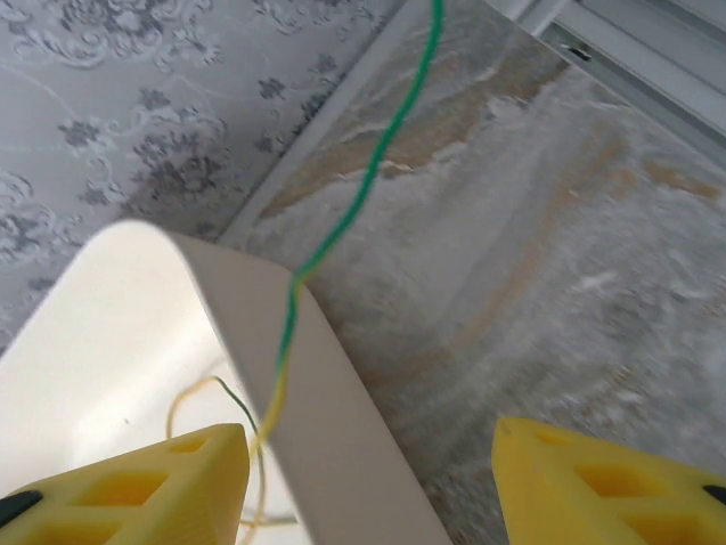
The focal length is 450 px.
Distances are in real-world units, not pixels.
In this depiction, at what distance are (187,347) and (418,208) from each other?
0.498 ft

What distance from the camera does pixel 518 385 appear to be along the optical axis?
0.520 feet

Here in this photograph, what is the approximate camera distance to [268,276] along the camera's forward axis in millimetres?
182

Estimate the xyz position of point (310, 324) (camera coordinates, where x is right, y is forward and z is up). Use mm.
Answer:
(-21, 182, -21)

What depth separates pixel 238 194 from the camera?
0.850 ft

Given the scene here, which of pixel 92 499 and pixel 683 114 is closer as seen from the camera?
pixel 92 499

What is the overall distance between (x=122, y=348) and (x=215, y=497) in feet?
0.628

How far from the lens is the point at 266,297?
0.552 feet

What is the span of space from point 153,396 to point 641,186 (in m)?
0.263

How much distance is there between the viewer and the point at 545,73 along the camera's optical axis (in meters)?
0.164

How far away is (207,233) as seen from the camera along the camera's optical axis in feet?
0.879

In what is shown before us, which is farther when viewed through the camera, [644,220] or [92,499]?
[644,220]

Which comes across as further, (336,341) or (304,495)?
(336,341)

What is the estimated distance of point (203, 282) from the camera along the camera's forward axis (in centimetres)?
14.1

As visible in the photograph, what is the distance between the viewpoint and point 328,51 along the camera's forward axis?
222mm

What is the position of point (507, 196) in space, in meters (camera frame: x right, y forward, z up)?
(0.054, 0.167, 0.029)

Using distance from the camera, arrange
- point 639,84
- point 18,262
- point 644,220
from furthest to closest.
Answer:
point 18,262 → point 639,84 → point 644,220

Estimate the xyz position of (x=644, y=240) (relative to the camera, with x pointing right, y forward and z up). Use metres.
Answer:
(0.091, 0.142, 0.011)

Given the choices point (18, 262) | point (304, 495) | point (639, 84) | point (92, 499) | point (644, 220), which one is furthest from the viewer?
point (18, 262)

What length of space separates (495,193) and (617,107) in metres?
0.049

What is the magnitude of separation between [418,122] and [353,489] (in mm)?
144

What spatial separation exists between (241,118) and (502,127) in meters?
0.127

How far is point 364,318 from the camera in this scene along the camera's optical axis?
0.194 meters
